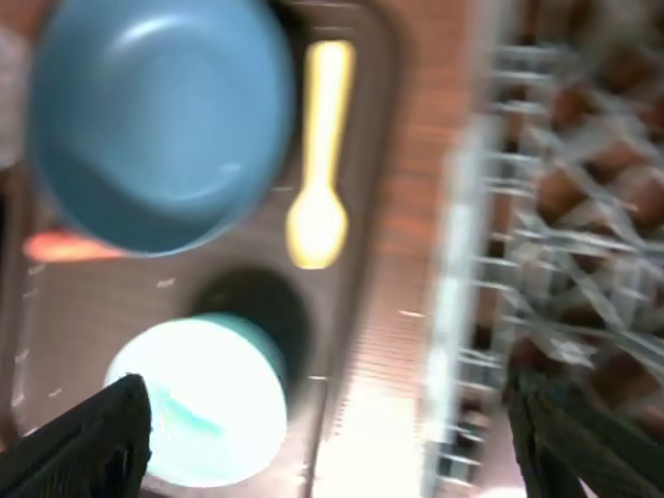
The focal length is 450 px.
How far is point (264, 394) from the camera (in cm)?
32.3
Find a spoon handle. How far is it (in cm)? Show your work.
Position in the image: (329, 56)
Edges: (319, 185), (332, 41)
Size in pixels = √((332 − 319)² + (185 − 41)²) = 145 px
Physical size ≈ 10.2 cm
Depth = focal length × physical size ÷ size in pixels = 450 × 10.2 ÷ 145 = 31.7 cm
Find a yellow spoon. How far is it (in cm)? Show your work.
Position in the image: (317, 215)
Edges: (314, 269), (324, 42)
Size in pixels = √((324 − 314)² + (269 − 42)²) = 227 px
Physical size ≈ 16.0 cm
Depth = focal length × physical size ÷ size in pixels = 450 × 16.0 ÷ 227 = 31.7 cm
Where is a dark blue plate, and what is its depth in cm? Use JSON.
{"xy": [163, 78], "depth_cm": 34.7}
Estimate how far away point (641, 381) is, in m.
0.28
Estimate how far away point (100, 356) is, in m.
0.38
